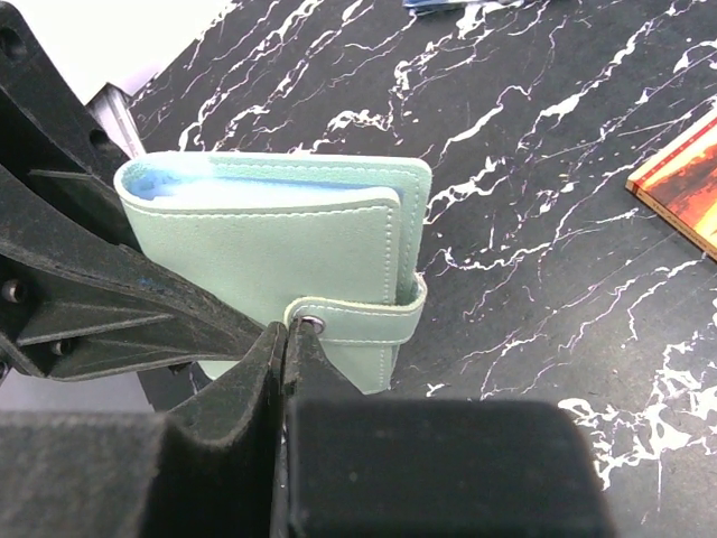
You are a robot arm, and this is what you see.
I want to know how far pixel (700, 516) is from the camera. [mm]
Pixel (700, 516) sits about 313 mm away.
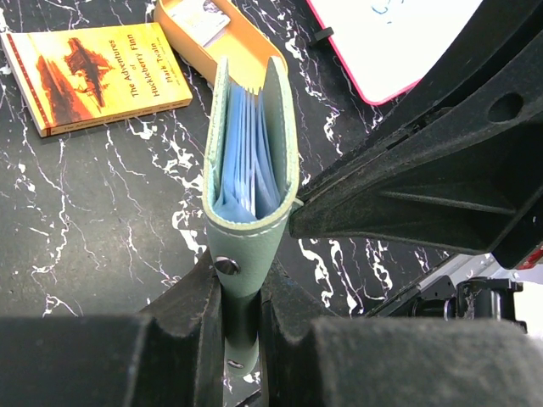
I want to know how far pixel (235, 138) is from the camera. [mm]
Pixel (235, 138) sits about 100 mm away.
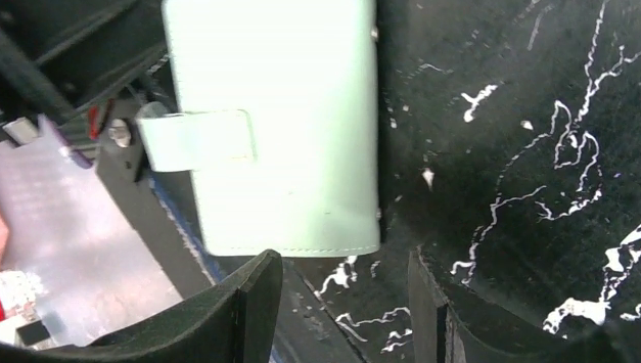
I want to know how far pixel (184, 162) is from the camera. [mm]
Pixel (184, 162) sits about 182 mm away.
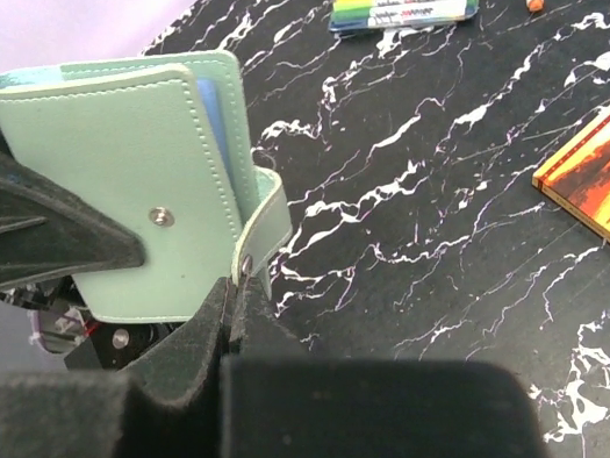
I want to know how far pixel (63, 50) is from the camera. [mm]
Pixel (63, 50) sits about 642 mm away.
